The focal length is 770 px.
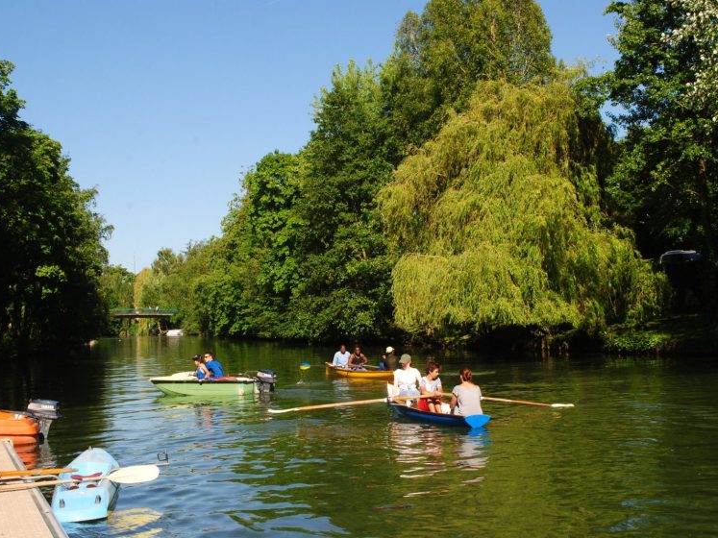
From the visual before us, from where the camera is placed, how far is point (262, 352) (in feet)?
173

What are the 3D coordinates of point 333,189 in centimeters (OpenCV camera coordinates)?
(-166, -507, 4923)

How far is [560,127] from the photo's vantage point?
32276 millimetres

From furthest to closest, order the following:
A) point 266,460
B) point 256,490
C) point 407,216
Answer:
point 407,216
point 266,460
point 256,490

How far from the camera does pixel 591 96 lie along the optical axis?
106ft

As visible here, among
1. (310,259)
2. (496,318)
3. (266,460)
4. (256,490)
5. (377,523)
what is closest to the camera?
(377,523)

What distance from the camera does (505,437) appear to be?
15.6 metres

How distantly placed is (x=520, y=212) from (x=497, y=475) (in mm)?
18361

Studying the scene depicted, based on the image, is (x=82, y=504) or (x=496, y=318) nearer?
(x=82, y=504)

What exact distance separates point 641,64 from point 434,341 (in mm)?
19653

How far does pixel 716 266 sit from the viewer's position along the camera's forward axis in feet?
99.9

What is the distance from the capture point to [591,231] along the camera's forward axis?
31.3 metres

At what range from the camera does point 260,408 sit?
21.6 m

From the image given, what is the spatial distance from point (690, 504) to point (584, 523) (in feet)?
5.67

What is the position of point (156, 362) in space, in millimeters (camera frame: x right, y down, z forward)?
(-12105, 5594, 46022)

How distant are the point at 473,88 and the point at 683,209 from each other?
1528 cm

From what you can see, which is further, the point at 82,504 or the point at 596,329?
the point at 596,329

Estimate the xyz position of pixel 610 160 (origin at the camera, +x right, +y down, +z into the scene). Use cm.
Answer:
(1104, -474, 3370)

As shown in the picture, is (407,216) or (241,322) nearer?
(407,216)

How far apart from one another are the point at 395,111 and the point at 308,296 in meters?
13.9

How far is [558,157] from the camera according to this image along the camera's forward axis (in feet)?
108

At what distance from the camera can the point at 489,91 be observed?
1376 inches

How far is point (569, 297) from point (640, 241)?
12364 mm
